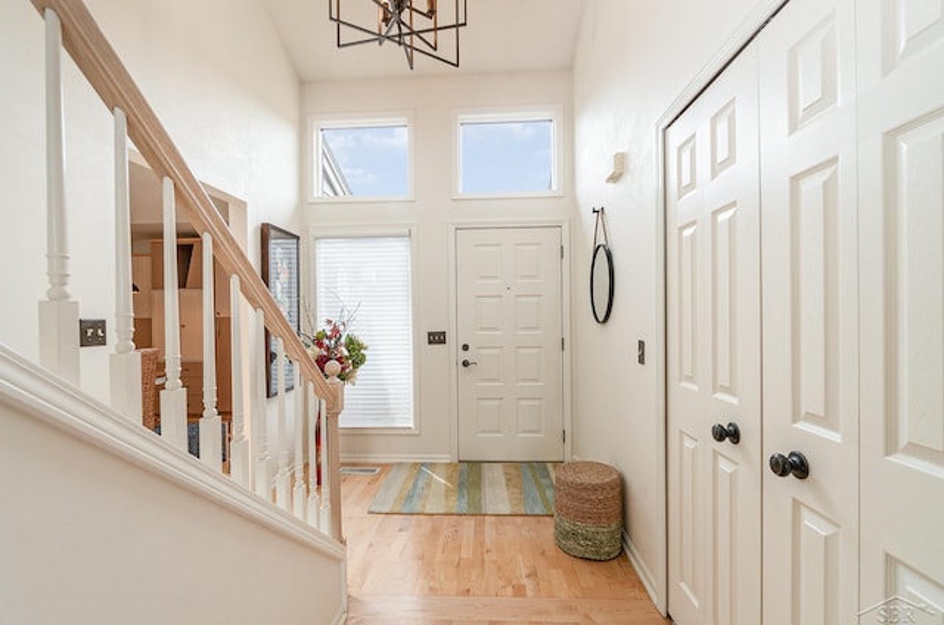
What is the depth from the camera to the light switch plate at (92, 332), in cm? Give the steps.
Edge pixels: (92, 318), (92, 347)
Physical size across the line of sight ~ 11.7 cm
Apparent size = 347 - 318 = 29 px
Focal length ~ 420 px
Depth = focal length * physical size / apparent size = 420 * 11.7 / 29 = 169.4 cm
